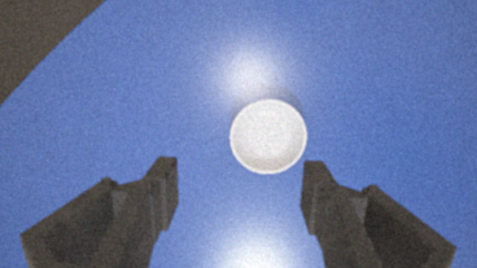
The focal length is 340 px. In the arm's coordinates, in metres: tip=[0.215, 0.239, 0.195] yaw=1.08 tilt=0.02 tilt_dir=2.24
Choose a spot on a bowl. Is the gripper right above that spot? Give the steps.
Bowl: pixel (268, 136)
Going straight down, the gripper lands at: (240, 100)
Offset right in the picture ≈ 0.039 m
Offset up in the picture ≈ -0.047 m
Picture right, in the arm's axes = (cos(yaw), sin(yaw)) = (cos(1.08), sin(1.08)) = (0.471, 0.882)
Picture up, in the arm's axes = (-sin(yaw), cos(yaw)) = (-0.882, 0.471)
Move = offset right * picture right + offset up * picture up = 0.039 * (0.471, 0.882) + (-0.047) * (-0.882, 0.471) = (0.060, 0.012) m
Goal = tip + move = (0.215, 0.239) + (0.060, 0.012) = (0.275, 0.251) m
Distance to move = sqrt(0.060^2 + 0.012^2) = 0.061 m
Lined up (within 0.02 m)? 0.061 >= 0.02, so no
